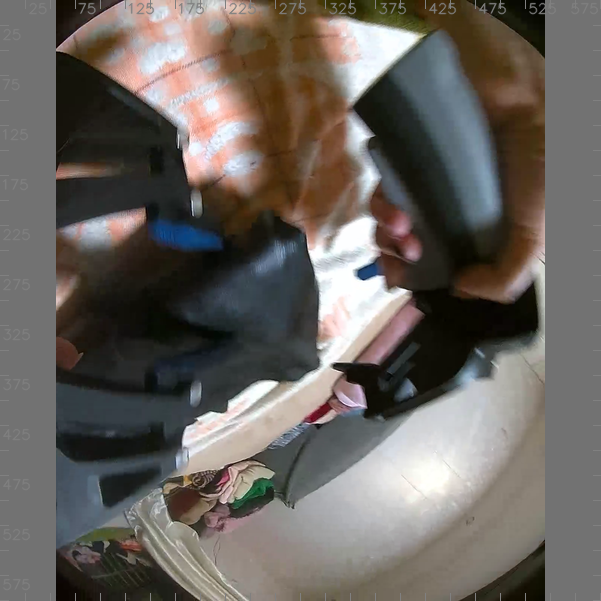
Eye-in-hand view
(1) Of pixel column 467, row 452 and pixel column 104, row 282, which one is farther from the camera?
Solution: pixel column 467, row 452
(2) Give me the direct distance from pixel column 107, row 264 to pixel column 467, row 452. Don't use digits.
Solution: two hundred seventy-eight centimetres
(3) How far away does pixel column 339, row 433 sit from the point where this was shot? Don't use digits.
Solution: one hundred sixty-nine centimetres
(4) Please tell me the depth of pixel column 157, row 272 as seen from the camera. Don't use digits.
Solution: fourteen centimetres
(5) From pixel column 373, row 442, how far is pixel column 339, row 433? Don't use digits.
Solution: thirty-five centimetres
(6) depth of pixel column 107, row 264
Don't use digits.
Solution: eleven centimetres
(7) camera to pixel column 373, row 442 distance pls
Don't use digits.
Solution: one hundred sixty-seven centimetres
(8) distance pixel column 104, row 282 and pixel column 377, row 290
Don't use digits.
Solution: forty-four centimetres
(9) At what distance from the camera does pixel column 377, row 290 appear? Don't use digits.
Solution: forty-four centimetres
